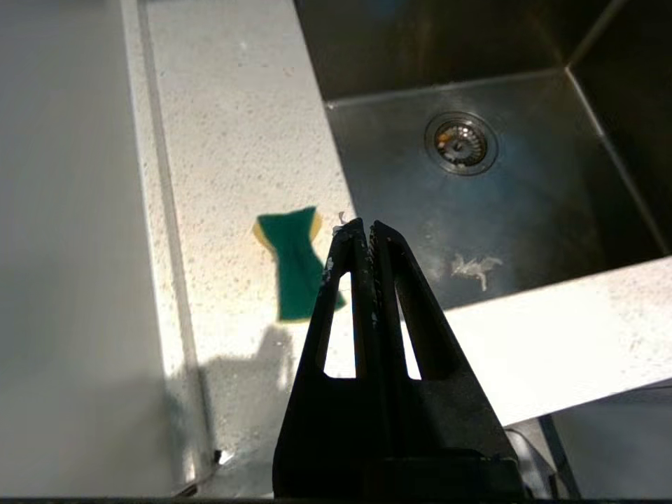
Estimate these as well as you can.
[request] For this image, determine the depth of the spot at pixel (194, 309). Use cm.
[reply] Approx. 36.5 cm
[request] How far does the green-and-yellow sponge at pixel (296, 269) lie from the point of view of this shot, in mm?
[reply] Approx. 371 mm
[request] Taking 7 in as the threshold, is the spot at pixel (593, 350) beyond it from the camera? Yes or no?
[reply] Yes
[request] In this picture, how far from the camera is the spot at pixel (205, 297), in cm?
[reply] Approx. 36.9 cm
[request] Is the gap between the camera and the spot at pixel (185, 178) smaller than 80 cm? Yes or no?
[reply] Yes
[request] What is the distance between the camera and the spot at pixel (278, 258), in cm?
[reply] Approx. 38.2 cm
